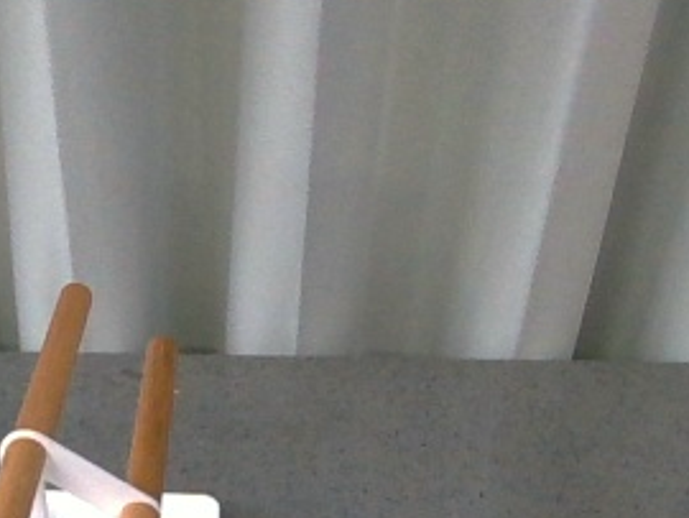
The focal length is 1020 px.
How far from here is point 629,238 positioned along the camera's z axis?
73.7cm

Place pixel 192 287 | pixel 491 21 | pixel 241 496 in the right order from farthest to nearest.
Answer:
pixel 192 287 → pixel 491 21 → pixel 241 496

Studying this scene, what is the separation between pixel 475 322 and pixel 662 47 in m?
0.211

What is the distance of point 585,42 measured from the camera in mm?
616

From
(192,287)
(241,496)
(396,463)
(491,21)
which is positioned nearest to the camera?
(241,496)

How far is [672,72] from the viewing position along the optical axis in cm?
68.5

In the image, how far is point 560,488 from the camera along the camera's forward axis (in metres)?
0.586

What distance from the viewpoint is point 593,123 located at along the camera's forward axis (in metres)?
0.650

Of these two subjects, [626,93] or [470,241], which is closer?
[626,93]

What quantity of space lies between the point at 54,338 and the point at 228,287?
28.6cm

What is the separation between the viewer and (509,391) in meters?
0.680

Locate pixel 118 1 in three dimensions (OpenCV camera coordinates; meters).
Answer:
(-0.127, -0.143, 0.582)

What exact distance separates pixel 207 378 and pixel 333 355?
0.091 meters

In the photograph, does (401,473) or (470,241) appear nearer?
(401,473)

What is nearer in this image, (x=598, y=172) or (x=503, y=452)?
(x=503, y=452)

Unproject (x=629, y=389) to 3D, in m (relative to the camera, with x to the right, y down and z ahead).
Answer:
(0.190, 0.089, 0.697)

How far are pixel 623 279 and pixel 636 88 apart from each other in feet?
0.496

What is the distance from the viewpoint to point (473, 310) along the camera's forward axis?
28.47 inches

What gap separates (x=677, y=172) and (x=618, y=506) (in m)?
0.246

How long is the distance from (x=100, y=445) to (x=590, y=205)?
0.347 meters

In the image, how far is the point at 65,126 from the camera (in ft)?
1.947

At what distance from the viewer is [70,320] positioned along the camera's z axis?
0.421 m

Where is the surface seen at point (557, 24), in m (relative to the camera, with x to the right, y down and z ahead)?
(0.121, -0.133, 0.621)
